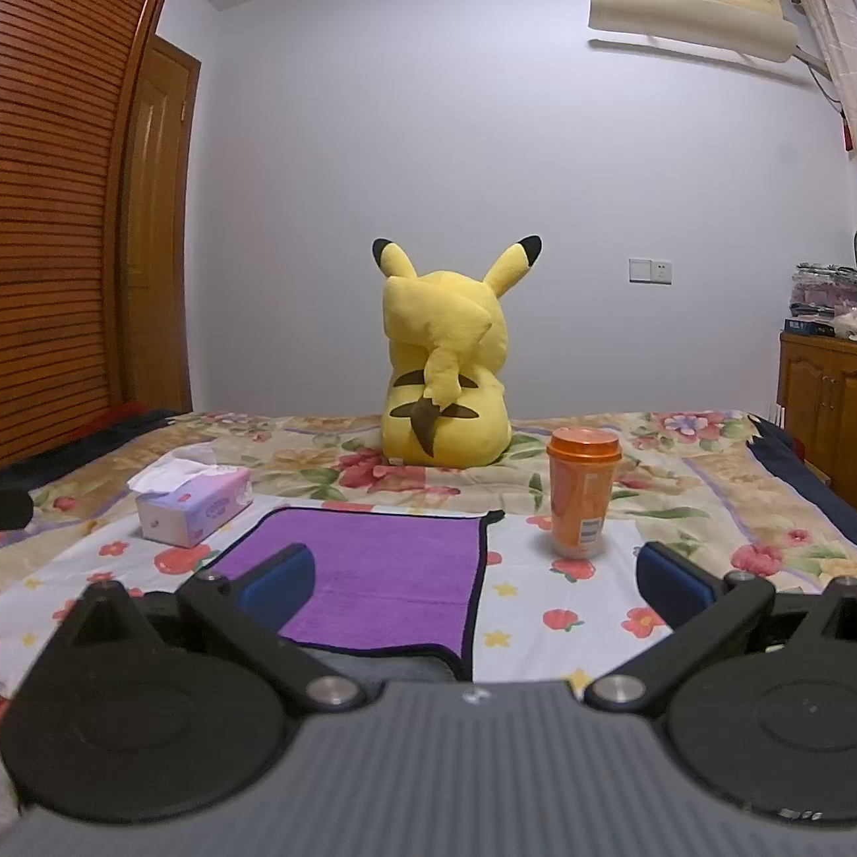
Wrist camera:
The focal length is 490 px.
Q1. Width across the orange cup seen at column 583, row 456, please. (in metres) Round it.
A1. 0.06 metres

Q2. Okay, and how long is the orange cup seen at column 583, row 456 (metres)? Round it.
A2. 0.14 metres

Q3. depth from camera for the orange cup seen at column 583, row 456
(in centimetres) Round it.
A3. 49 centimetres

